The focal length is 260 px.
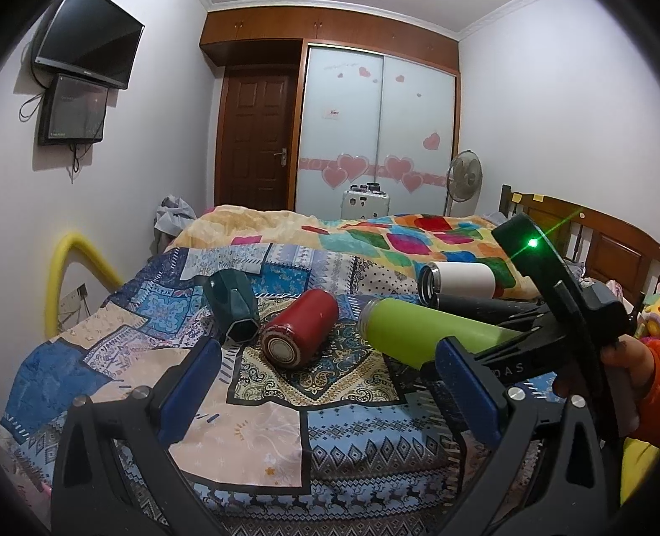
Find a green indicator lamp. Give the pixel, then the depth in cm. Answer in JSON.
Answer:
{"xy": [533, 243], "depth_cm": 12.0}

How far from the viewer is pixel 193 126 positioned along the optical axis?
1909 mm

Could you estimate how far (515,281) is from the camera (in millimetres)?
801

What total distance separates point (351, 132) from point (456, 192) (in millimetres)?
1018

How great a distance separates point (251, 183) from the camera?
2.64m

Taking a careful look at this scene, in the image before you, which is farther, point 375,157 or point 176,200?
point 375,157

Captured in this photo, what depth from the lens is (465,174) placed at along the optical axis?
168.4 cm

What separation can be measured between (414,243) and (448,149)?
1773 mm

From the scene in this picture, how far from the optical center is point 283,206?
108.14 inches

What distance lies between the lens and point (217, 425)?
178 mm

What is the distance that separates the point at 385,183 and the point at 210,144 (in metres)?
1.95

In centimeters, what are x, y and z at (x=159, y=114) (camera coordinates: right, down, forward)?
(-122.0, -109.4, 128.5)

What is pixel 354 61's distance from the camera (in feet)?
5.72

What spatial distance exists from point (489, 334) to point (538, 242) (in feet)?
0.28

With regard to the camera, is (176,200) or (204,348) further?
(176,200)

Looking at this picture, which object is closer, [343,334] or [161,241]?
[343,334]

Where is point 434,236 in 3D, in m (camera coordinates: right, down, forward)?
(0.453, -0.134, 1.043)

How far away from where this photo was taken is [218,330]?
0.31 meters
